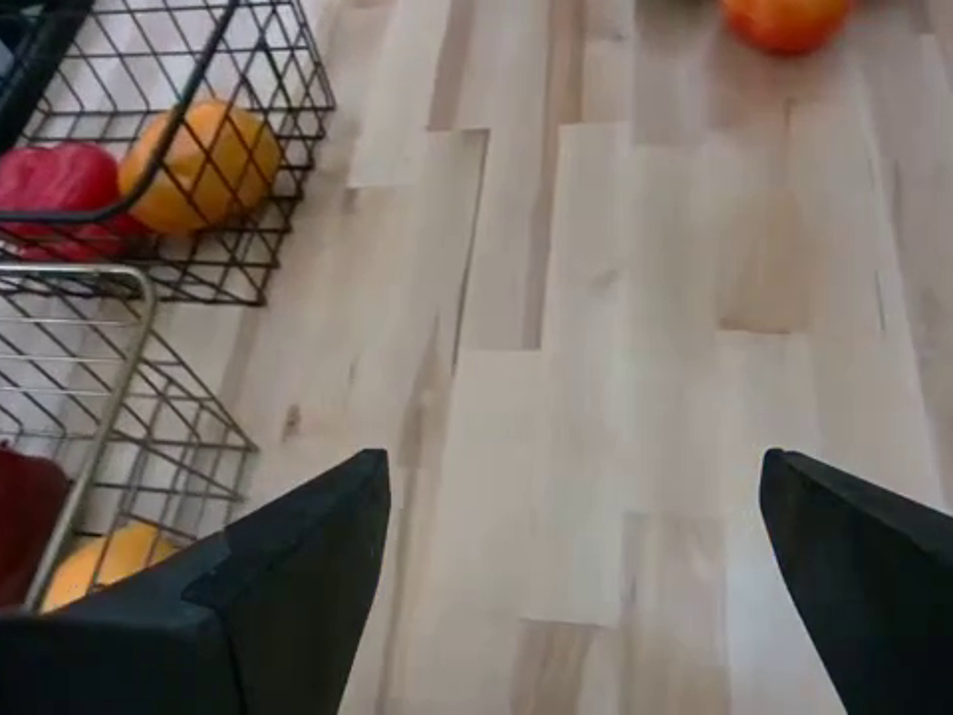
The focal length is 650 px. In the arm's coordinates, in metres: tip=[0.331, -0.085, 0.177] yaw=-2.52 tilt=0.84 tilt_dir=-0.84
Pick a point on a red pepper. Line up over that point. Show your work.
Red pepper: pixel (52, 179)
Spot straight below the gripper: (600, 611)
Gap right in the picture ~ -0.285 m
Gap up in the picture ~ 0.217 m
Picture right, in the arm's axes = (cos(yaw), sin(yaw)) = (cos(-2.52), sin(-2.52)) = (-0.813, -0.582)
Picture up, in the arm's axes = (-sin(yaw), cos(yaw)) = (0.582, -0.813)
Move = gap right * picture right + gap up * picture up = -0.285 * (-0.813, -0.582) + 0.217 * (0.582, -0.813) = (0.358, -0.011) m
New position = tip + move = (0.331, -0.085) + (0.358, -0.011) = (0.689, -0.096) m
Length of the move = sqrt(0.358**2 + (-0.011)**2) = 0.358 m
Lined up already (within 0.02 m)? 0.358 >= 0.02, so no
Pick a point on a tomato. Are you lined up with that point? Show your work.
Tomato: pixel (781, 36)
Spot straight below the gripper: (600, 611)
Gap right in the picture ~ 0.122 m
Gap up in the picture ~ 0.305 m
Picture right, in the arm's axes = (cos(yaw), sin(yaw)) = (cos(-2.52), sin(-2.52)) = (-0.813, -0.582)
Picture up, in the arm's axes = (-sin(yaw), cos(yaw)) = (0.582, -0.813)
Move = gap right * picture right + gap up * picture up = 0.122 * (-0.813, -0.582) + 0.305 * (0.582, -0.813) = (0.078, -0.319) m
New position = tip + move = (0.331, -0.085) + (0.078, -0.319) = (0.409, -0.404) m
Length of the move = sqrt(0.078**2 + (-0.319)**2) = 0.328 m
Lined up (within 0.02 m)? 0.328 >= 0.02, so no
